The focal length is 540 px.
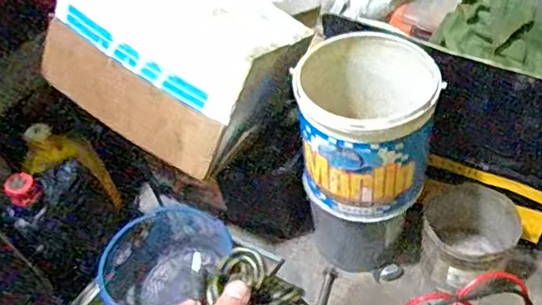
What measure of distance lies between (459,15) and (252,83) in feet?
1.104

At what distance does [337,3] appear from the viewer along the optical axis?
0.931 meters

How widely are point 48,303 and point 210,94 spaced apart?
0.419 m

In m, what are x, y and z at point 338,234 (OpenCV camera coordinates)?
(0.113, 0.132, 0.850)

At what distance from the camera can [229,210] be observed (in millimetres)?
891

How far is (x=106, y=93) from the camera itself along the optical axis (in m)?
0.764

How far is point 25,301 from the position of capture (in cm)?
84.1

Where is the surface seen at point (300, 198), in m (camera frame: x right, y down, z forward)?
(0.056, 0.080, 0.919)

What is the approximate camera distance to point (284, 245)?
0.930 metres

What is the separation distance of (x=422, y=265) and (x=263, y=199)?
28.7cm

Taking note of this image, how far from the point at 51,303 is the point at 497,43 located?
764 mm

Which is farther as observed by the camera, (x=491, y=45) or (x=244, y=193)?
(x=244, y=193)

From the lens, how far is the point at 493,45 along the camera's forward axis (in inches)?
30.06

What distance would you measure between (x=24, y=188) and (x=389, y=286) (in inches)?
22.19

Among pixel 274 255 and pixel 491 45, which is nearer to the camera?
pixel 491 45

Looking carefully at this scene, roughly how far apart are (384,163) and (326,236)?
0.239 meters

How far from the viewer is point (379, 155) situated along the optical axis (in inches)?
25.71

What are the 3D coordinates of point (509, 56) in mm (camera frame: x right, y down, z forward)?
(352, -141, 760)

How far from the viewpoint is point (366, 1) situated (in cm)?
90.2

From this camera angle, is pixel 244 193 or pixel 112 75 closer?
pixel 112 75

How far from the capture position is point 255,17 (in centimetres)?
74.8
